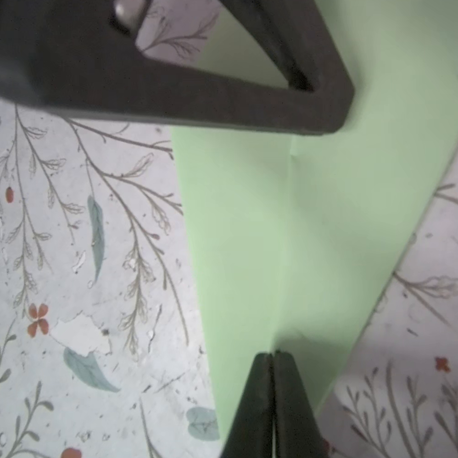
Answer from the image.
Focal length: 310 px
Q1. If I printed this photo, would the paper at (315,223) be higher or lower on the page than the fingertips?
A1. In the photo, the paper at (315,223) appears higher than the fingertips.

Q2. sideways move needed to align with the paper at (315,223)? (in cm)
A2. Close to 1.4 cm to the right.

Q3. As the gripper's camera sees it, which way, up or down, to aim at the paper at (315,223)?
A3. I'd say up.

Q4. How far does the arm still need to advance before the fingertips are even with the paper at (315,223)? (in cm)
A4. About 2.4 cm along the axis.

